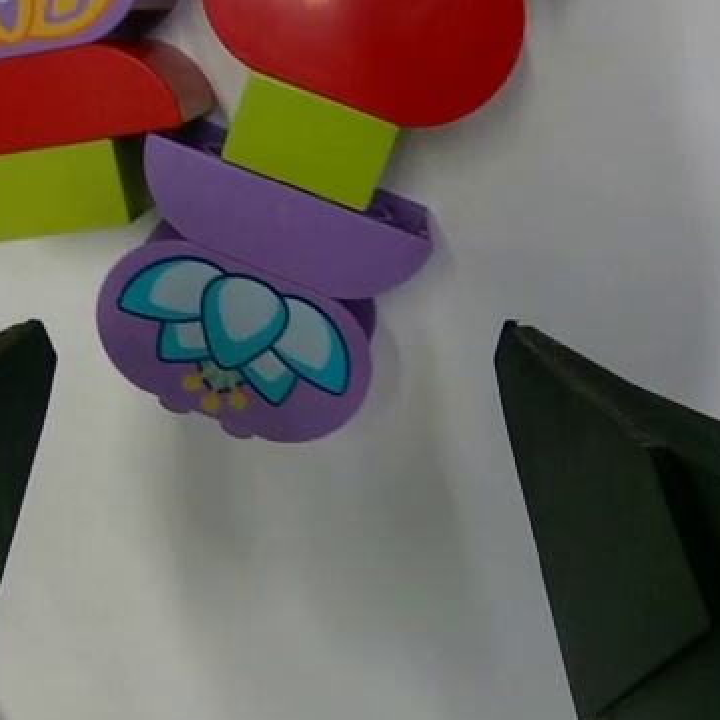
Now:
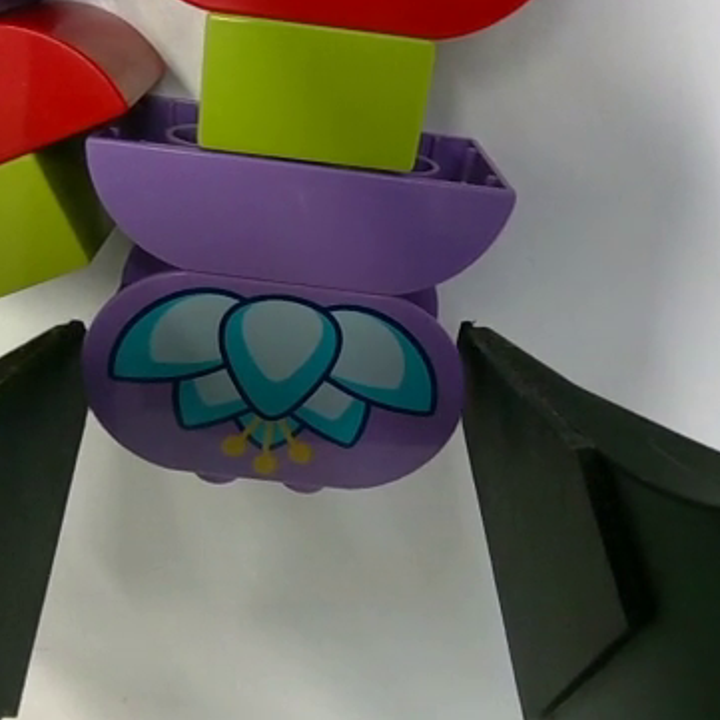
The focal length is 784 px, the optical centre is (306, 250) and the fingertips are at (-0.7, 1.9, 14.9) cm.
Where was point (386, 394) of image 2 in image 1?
[311, 371]
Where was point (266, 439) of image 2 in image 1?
[217, 384]
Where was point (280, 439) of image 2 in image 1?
[226, 386]
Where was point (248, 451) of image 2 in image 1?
[201, 390]
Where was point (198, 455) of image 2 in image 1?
[164, 384]
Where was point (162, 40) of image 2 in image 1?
[218, 83]
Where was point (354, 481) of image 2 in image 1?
[276, 435]
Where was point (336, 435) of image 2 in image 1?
[268, 394]
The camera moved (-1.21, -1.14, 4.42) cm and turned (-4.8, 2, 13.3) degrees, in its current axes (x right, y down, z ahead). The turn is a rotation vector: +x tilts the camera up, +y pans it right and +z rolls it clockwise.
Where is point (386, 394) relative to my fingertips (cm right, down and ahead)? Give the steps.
Same point in image 1: (311, 371)
Lens distortion: small
With the camera's turn undone = (311, 371) rotated by (4.8, -2, -13.3) degrees = (304, 304)
Disparity in y = 304 - 394 = -90 px
Pixels from centre = 304 - 250 = 54 px
Depth = (focal length · move down - pixels from centre · move ahead) / disparity = (784 · (-1.14) - 54 · 4.42) / (-90) = (-893.76 - 238.68) / (-90) = -1132.44 / (-90) = 12.6 cm
Right of the camera = (x - centre x) · depth / focal length = (386 - 306) · 12.6 / 784 = 1.3 cm
Down from the camera = (y - centre y) · depth / focal length = (394 - 250) · 12.6 / 784 = 2.3 cm
From the fingertips = (right, down, depth) - fingertips = (1.3, 2.3, 12.6) - (-0.7, 1.9, 14.9) = (2.0, 0.4, -2.3) cm
Would the fingertips close on that exact spot? maybe
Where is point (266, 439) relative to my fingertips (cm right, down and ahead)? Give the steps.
Same point in image 1: (217, 384)
Lens distortion: small
With the camera's turn undone = (217, 384) rotated by (4.8, -2, -13.3) degrees = (216, 338)
Disparity in y = 338 - 439 = -101 px
Pixels from centre = 338 - 250 = 88 px
Depth = (focal length · move down - pixels from centre · move ahead) / disparity = (784 · (-1.14) - 88 · 4.42) / (-101) = (-893.76 - 388.96) / (-101) = -1282.72 / (-101) = 12.7 cm
Right of the camera = (x - centre x) · depth / focal length = (266 - 306) · 12.7 / 784 = -0.6 cm
Down from the camera = (y - centre y) · depth / focal length = (439 - 250) · 12.7 / 784 = 3.1 cm
From the fingertips = (right, down, depth) - fingertips = (-0.6, 3.1, 12.7) - (-0.7, 1.9, 14.9) = (0.1, 1.2, -2.2) cm
Would the fingertips close on that exact spot? yes
